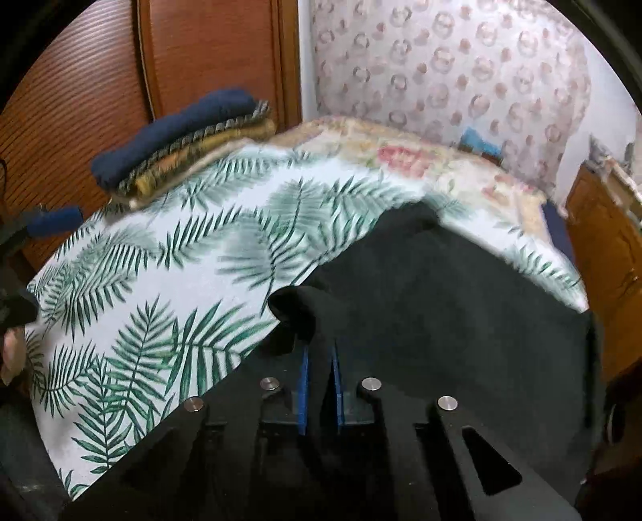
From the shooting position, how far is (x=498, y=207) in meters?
0.718

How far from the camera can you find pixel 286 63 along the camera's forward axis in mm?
921

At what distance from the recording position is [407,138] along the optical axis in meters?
1.098

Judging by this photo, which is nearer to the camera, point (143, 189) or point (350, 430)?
point (350, 430)

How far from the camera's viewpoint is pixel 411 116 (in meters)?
1.550

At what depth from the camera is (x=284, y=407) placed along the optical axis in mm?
65

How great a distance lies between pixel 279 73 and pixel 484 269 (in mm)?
1294

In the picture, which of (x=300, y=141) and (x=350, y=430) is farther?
(x=300, y=141)

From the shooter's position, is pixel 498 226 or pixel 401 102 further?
pixel 401 102

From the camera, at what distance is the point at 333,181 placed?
257mm

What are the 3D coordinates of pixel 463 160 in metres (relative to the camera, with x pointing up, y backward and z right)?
(0.544, -0.966, 0.698)

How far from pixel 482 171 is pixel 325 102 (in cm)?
153.6

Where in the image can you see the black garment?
(441,305)

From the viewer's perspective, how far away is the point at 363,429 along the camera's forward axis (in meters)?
0.060

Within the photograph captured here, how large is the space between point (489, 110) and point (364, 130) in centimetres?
108.7

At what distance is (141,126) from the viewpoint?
1.866 ft

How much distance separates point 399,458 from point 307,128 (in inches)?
52.11

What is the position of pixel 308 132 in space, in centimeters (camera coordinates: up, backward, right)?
(67.8, -106.3, -5.2)
